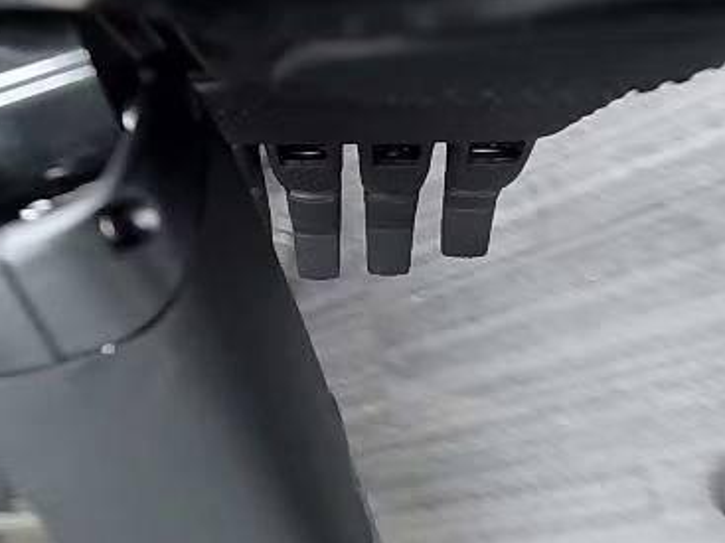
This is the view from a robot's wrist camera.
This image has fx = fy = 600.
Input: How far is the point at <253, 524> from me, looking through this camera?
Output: Depth: 6.4 centimetres.
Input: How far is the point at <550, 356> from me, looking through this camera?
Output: Depth: 56.7 centimetres.
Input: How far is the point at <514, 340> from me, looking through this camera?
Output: Depth: 58.4 centimetres.
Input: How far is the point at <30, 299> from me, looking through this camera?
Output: Depth: 4.7 centimetres.
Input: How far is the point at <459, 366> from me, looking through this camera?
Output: Depth: 60.5 centimetres.
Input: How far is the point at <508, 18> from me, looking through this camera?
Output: Depth: 5.0 centimetres.
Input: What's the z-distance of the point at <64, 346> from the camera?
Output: Close to 4.9 centimetres.
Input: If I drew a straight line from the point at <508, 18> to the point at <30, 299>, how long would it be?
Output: 4.4 centimetres
